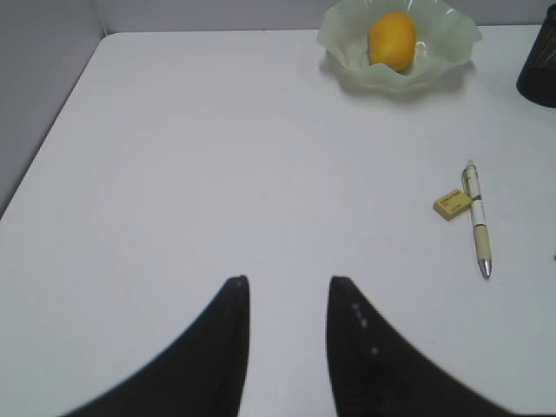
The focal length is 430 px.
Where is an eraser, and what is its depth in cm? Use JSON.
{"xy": [454, 203], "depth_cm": 42.9}
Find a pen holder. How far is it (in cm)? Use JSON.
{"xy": [537, 77], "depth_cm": 52.9}
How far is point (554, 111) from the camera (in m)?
0.534
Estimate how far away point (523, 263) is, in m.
0.394
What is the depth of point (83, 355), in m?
0.351
